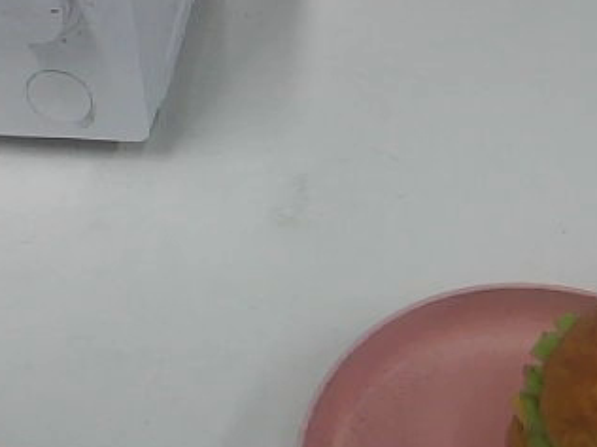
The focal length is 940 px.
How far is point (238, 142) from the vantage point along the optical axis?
55.5cm

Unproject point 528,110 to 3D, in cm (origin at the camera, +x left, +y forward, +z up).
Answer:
(-13.7, 57.3, 6.7)

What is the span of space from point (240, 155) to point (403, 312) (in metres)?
0.17

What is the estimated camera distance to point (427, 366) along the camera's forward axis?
1.388ft

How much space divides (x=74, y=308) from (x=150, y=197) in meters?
0.09

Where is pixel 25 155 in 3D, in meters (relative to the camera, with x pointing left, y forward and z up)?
(0.158, 0.547, 0.039)

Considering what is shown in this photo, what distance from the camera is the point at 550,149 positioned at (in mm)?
547

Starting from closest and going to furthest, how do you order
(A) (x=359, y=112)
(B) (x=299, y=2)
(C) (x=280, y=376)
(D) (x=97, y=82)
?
(C) (x=280, y=376)
(D) (x=97, y=82)
(A) (x=359, y=112)
(B) (x=299, y=2)

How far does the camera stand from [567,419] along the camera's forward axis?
1.042 feet

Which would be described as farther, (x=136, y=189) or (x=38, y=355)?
(x=136, y=189)

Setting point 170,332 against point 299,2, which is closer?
point 170,332

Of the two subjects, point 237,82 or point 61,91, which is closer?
point 61,91

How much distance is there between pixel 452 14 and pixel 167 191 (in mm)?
247

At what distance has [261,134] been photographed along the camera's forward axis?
0.56 metres

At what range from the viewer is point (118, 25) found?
0.48 meters

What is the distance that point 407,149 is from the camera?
0.55 meters

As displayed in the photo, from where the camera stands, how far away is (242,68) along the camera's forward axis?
0.61 metres

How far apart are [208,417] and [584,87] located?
0.32 meters

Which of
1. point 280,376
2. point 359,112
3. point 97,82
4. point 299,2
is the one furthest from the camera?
point 299,2

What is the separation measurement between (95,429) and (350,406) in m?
0.11

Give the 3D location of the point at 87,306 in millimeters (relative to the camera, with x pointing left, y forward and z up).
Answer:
(104, 463, -41)

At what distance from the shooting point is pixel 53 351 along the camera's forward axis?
44.3cm

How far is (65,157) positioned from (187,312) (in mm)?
143
